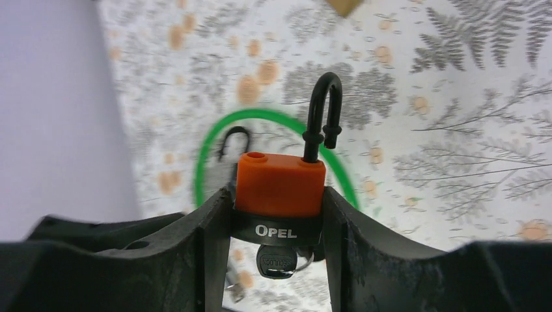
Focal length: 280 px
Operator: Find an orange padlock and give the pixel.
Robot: <280, 182>
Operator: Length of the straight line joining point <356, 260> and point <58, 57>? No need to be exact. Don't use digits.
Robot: Seven hundred seventy-three millimetres.
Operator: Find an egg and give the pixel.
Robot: Not in this picture.
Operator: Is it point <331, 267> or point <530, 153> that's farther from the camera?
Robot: Point <530, 153>.
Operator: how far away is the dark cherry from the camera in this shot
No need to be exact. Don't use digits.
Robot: Can't see any dark cherry.
